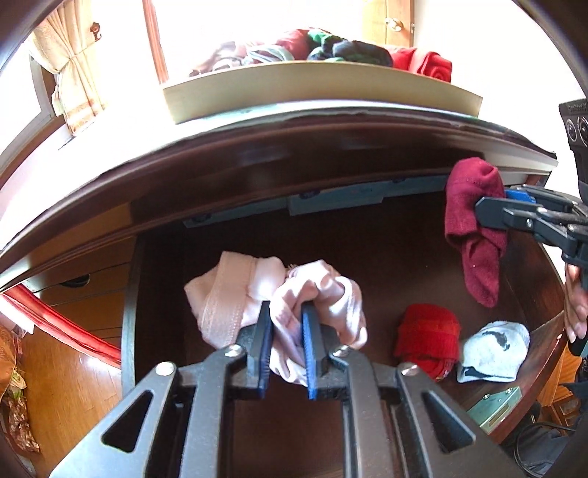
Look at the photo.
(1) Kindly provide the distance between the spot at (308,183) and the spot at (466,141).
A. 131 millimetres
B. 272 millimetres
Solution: A
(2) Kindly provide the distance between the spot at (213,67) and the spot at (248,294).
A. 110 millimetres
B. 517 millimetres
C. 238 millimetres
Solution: C
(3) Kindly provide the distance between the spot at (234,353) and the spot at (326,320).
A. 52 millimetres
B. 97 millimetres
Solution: A
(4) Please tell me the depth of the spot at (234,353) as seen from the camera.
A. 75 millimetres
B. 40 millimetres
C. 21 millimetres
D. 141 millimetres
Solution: A
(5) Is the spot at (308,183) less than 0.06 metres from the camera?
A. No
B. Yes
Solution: A
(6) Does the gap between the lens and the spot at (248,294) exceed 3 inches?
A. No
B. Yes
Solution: B
